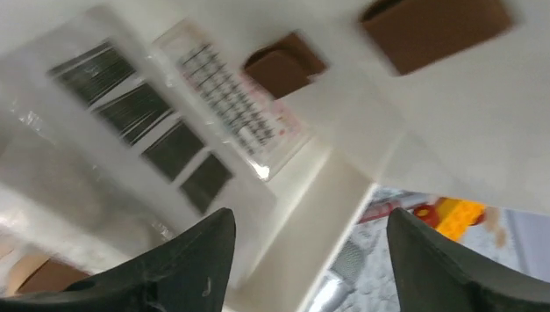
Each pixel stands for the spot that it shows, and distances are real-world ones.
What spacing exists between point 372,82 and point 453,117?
3.3cm

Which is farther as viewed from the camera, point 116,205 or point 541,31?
point 116,205

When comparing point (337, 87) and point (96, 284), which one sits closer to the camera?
point (96, 284)

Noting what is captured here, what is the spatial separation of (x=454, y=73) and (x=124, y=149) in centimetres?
16.6

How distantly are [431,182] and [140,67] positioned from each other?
180mm

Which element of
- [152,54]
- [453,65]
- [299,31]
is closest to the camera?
[453,65]

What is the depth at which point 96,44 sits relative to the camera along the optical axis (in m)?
0.218

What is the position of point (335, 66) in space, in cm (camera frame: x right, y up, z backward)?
(2.4, 3.5, -14.9)

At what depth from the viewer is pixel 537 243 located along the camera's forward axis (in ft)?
1.614

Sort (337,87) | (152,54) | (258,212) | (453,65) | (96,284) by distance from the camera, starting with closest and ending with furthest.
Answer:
(96,284) < (453,65) < (337,87) < (152,54) < (258,212)

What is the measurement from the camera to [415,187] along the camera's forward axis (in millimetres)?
220

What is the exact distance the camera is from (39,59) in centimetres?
19.0

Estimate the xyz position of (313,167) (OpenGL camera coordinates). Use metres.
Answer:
(0.032, -0.009, -0.309)

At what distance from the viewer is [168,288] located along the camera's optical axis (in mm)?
84

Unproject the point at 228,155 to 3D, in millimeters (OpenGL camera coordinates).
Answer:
(-31, 0, -269)

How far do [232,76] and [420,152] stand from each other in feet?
0.480

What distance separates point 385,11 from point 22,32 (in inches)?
8.19

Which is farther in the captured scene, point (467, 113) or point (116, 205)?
point (116, 205)

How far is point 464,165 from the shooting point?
0.160 m

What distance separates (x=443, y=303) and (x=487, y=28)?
2.60 inches

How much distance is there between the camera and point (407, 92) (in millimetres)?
136

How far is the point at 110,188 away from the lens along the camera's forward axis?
0.193m

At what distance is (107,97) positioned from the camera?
0.212 meters
